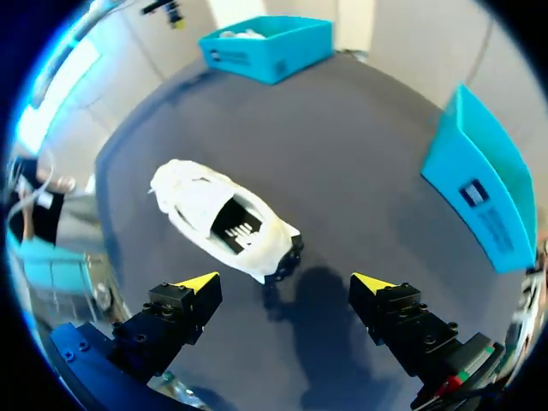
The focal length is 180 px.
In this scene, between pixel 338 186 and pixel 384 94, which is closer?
pixel 338 186

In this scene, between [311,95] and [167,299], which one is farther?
[311,95]

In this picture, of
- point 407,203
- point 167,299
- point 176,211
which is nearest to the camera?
point 167,299

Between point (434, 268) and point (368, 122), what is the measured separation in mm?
319

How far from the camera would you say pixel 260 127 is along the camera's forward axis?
345mm

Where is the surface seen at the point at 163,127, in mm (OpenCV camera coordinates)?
(-356, -244, 397)

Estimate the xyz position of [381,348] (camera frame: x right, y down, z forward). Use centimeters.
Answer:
(15.3, 22.0, 19.5)

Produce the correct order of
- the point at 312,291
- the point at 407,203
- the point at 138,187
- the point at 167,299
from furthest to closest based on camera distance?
the point at 138,187 → the point at 407,203 → the point at 312,291 → the point at 167,299

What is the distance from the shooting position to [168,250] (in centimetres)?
28.1

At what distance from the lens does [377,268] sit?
240 millimetres

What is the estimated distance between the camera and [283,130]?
336mm

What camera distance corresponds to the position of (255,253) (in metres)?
0.165

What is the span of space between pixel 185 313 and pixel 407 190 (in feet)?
1.145

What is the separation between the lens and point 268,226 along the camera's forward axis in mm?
174

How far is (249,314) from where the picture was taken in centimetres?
23.7

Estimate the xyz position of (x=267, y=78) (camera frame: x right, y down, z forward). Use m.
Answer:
(-0.047, -0.344, 0.376)

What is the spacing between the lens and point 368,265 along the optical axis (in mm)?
244

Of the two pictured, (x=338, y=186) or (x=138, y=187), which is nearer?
(x=338, y=186)

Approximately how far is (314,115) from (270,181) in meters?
0.181

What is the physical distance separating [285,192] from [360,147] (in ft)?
0.557

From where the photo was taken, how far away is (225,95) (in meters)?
0.400

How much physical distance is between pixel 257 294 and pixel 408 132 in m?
0.446

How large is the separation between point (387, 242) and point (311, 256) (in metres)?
0.125
